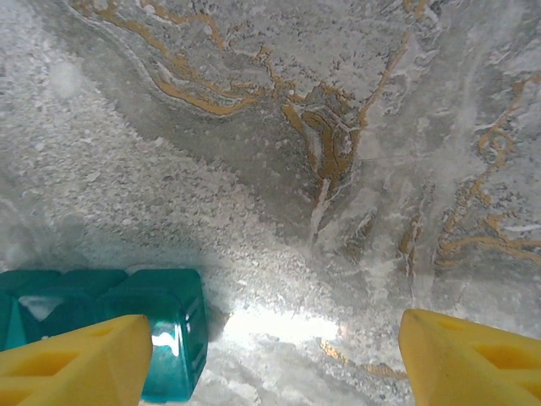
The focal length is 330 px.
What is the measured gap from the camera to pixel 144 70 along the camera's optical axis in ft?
0.361

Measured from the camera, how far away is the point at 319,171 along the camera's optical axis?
10.9 cm

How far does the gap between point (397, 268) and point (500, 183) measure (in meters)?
0.041

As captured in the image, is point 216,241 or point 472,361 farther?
point 216,241

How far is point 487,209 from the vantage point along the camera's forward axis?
104 mm

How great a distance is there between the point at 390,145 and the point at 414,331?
0.055m

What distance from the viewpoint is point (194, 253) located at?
4.78 inches

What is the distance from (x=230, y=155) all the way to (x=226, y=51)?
0.033m

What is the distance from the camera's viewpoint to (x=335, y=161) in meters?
0.107

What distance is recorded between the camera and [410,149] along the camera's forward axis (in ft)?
0.339

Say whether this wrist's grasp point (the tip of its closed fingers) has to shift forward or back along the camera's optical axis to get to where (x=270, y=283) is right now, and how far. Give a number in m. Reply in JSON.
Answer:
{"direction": "forward", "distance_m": 0.026}

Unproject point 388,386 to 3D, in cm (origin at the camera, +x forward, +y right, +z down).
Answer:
(12.2, 4.3, 6.8)

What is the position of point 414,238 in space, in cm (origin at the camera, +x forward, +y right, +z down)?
(10.9, 4.7, 1.2)

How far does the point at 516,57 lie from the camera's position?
0.094m

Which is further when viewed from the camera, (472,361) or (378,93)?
(378,93)

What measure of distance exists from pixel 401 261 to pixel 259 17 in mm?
91

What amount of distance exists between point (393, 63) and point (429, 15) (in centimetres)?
1.6

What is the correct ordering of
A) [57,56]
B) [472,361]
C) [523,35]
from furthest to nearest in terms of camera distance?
[57,56] → [523,35] → [472,361]

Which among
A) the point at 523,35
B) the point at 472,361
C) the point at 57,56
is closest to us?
the point at 472,361

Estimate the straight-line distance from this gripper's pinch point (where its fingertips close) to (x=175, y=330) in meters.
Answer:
0.032

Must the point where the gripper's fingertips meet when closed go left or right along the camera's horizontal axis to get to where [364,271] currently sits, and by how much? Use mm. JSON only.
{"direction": "right", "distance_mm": 31}

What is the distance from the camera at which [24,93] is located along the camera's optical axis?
0.386ft

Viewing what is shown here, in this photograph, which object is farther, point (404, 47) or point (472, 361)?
point (404, 47)

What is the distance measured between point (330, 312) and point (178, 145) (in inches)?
3.15

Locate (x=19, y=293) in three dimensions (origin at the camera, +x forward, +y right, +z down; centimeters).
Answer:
(10.8, -8.4, 3.0)

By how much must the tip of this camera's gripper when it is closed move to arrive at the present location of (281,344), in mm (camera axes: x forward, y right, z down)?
(31, 3, 18)

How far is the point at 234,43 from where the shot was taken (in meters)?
0.104
